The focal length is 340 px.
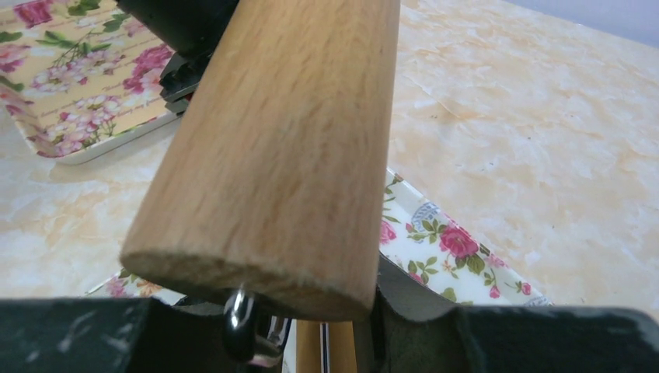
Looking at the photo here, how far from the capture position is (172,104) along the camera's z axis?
20.6 cm

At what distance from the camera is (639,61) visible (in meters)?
0.39

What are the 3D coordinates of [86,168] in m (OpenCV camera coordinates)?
(-0.180, -0.015, 0.246)

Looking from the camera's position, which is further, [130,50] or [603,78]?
[603,78]

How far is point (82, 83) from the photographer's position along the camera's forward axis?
0.945ft

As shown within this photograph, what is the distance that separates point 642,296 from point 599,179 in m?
0.10

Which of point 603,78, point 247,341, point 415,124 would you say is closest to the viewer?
point 247,341

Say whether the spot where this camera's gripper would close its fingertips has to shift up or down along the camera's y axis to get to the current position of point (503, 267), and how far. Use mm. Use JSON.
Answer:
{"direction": "down", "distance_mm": 33}

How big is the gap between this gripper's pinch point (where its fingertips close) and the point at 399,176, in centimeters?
12.2

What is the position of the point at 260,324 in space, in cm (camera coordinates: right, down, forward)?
(-1.5, 3.0, 7.4)

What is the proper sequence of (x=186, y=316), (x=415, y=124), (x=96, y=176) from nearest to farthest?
(x=186, y=316), (x=96, y=176), (x=415, y=124)

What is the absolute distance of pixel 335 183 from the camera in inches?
2.74

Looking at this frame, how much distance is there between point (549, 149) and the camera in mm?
298

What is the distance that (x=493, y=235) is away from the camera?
0.24m

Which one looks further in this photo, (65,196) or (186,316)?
(65,196)

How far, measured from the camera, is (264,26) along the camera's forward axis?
0.09m

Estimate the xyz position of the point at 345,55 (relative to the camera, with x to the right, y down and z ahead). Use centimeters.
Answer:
(0.4, -3.4, 8.7)

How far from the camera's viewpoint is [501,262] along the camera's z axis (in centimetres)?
23.0

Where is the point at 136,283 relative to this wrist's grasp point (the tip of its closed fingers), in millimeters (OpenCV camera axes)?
(-115, 37, 55)

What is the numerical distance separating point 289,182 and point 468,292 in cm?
19.1

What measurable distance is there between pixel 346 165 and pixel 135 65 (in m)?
0.31

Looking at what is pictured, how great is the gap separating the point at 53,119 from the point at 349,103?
0.29 m

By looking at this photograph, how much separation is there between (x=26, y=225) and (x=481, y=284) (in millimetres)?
301

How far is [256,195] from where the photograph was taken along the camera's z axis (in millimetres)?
66

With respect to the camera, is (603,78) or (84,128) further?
(603,78)

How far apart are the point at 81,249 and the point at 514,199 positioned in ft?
1.02

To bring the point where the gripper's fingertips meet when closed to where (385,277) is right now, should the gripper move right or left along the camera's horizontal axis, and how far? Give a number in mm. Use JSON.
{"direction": "right", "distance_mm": 19}
